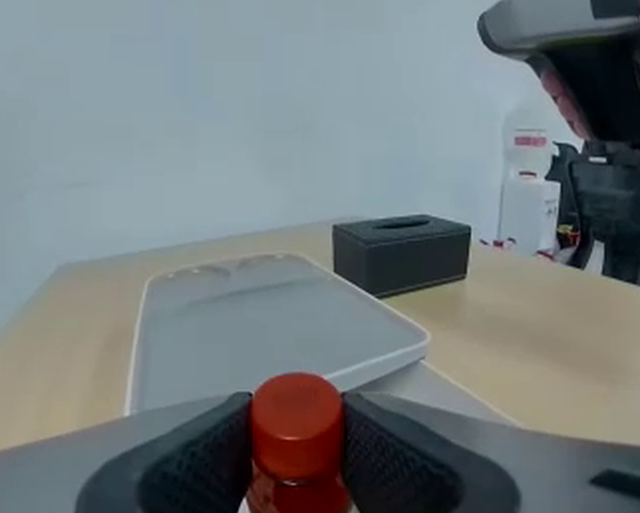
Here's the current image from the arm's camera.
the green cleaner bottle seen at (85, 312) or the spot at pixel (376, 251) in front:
Can't see any green cleaner bottle.
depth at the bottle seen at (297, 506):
4 in.
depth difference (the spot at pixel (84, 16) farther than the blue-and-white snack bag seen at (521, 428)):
No blue-and-white snack bag in view.
